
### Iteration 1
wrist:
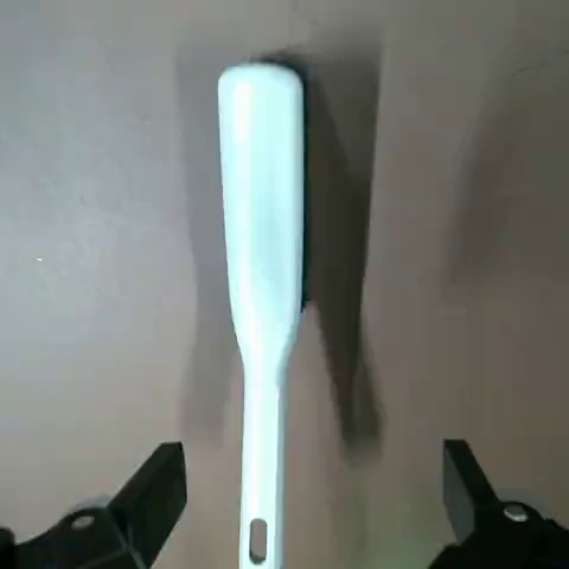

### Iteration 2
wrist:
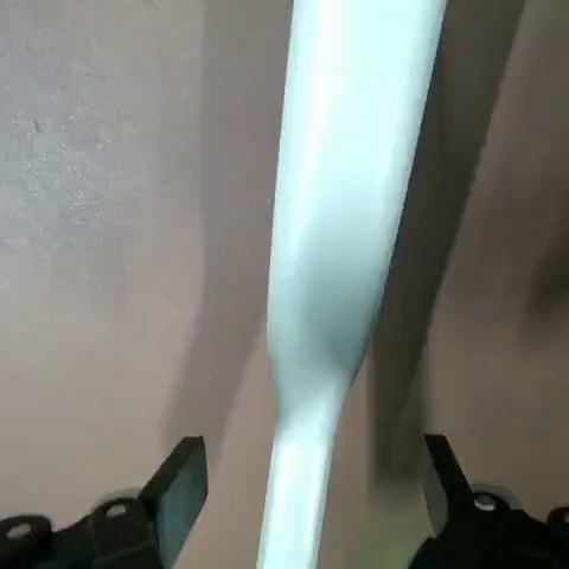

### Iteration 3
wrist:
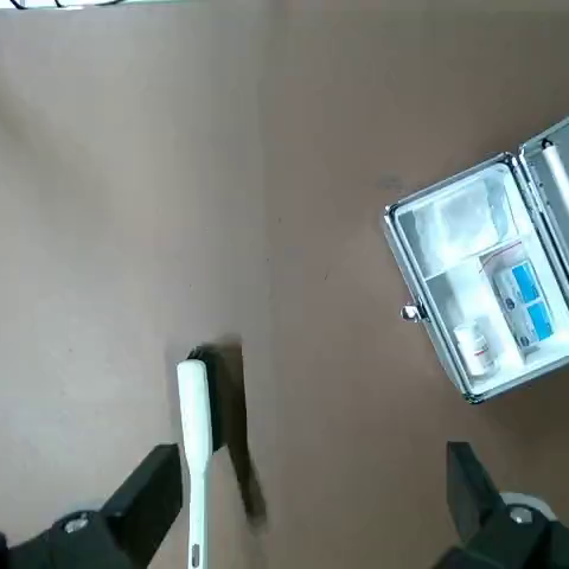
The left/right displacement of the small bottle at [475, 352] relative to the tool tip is 16.1 centimeters right.
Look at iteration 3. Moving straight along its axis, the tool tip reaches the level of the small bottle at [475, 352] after 37.0 centimeters.
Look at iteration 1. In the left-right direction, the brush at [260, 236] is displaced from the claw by 3.3 centimeters left.
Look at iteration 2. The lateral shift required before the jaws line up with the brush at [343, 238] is 0.9 centimeters right.
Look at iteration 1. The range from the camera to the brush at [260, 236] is 22.8 centimeters.
